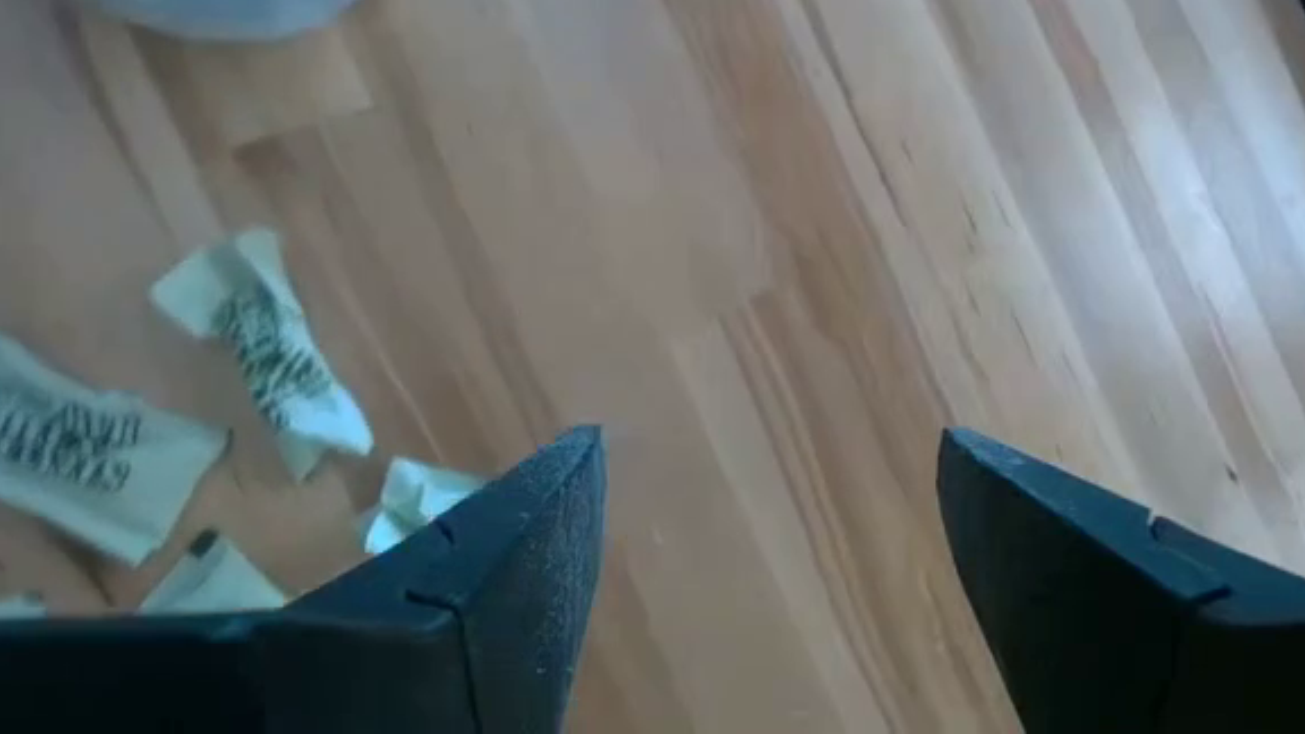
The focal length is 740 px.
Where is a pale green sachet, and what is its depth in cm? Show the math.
Position in the image: (94, 461)
Opposite edges: (45, 517), (98, 392)
Size in the image = sqrt((98 - 45)^2 + (517 - 392)^2) = 136 px
Real size: about 2.7 cm
Depth = focal length * real size / size in the image = 740 * 2.7 / 136 = 14.7 cm
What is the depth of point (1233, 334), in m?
0.278
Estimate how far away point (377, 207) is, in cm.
18.7
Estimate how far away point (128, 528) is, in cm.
15.8
